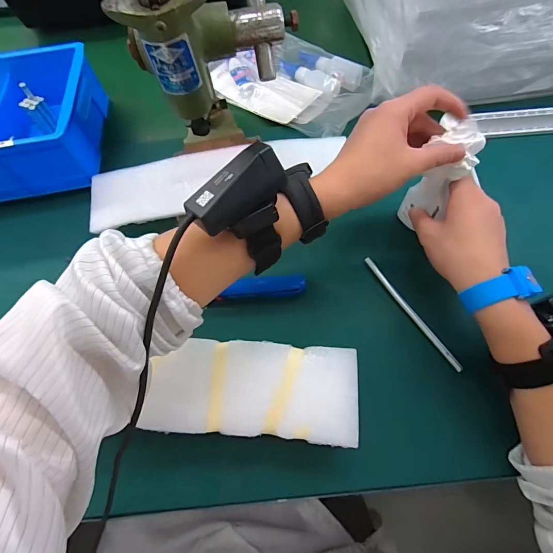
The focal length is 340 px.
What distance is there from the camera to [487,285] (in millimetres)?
292

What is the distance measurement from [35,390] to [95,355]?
40 millimetres

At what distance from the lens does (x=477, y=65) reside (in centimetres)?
39.7

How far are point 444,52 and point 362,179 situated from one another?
0.817 feet

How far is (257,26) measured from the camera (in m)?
0.26

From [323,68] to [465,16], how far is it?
205mm

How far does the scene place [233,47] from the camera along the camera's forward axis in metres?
0.27

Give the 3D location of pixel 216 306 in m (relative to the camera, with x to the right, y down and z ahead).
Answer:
(-0.067, 0.032, 0.391)

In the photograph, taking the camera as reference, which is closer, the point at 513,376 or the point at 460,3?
the point at 513,376

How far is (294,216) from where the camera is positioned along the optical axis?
0.864ft

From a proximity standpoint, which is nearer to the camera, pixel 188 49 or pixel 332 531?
pixel 188 49

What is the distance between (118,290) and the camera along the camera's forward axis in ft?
0.72

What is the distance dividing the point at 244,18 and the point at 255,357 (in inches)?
11.58

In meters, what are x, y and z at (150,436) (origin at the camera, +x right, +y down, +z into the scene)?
(-0.118, 0.148, 0.334)

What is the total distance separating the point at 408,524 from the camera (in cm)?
65.8

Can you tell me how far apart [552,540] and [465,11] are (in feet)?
1.59

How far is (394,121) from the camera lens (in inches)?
10.65

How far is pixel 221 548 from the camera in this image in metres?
0.42

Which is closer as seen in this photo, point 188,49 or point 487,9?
point 188,49

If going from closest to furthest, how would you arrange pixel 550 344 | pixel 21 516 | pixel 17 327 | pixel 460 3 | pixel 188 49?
pixel 21 516
pixel 17 327
pixel 188 49
pixel 550 344
pixel 460 3

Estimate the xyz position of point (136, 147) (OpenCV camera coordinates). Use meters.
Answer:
(-0.236, -0.222, 0.568)

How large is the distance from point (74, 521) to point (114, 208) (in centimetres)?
30.3

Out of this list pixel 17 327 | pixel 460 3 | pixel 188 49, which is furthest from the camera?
pixel 460 3
